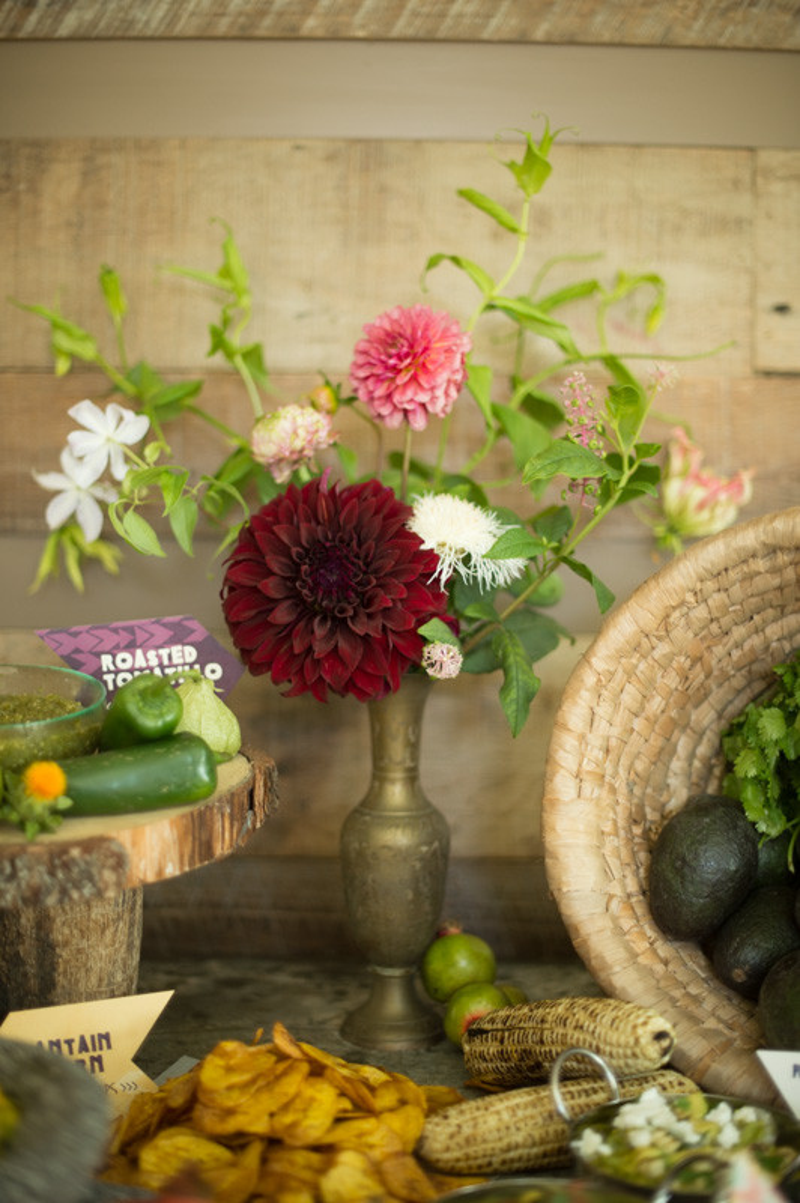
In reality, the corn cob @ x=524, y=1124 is 0.04 metres wide.
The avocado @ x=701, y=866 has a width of 0.06 metres.
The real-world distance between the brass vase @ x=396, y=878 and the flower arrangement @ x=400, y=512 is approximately 0.22 metres.
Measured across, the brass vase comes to 0.06 metres.
